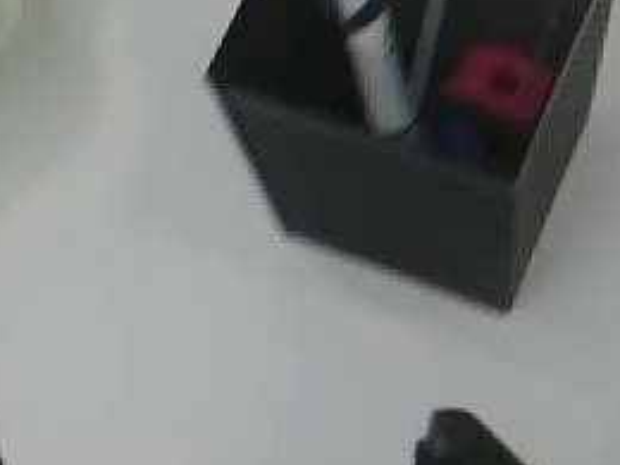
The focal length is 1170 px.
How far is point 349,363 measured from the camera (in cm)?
34.1

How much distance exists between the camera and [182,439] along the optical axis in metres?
0.340

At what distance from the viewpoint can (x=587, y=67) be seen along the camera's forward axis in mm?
291

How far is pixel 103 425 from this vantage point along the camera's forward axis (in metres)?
0.345

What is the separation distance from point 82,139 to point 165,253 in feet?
0.167

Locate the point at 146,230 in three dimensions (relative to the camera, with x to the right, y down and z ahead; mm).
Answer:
(-51, -1, 364)

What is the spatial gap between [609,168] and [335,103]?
0.087m

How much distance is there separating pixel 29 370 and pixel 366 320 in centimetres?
10.4

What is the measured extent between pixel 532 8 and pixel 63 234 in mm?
162

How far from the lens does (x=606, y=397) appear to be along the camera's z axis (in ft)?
1.078

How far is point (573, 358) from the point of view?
13.12 inches

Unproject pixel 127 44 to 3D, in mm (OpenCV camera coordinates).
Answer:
(-61, -63, 389)

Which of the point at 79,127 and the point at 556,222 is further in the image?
the point at 79,127

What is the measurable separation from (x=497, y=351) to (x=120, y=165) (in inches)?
5.16

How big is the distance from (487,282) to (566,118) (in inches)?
1.99

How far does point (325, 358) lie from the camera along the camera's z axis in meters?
0.342

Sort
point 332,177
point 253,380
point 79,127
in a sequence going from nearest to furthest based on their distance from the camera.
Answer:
1. point 332,177
2. point 253,380
3. point 79,127

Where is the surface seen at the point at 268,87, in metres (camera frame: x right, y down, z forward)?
(-0.010, -0.035, 0.282)

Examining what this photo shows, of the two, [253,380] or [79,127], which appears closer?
[253,380]

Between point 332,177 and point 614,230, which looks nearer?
point 332,177

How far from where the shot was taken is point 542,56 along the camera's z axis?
0.313m

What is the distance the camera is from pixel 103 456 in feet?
1.120

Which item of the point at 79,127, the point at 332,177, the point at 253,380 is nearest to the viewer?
the point at 332,177
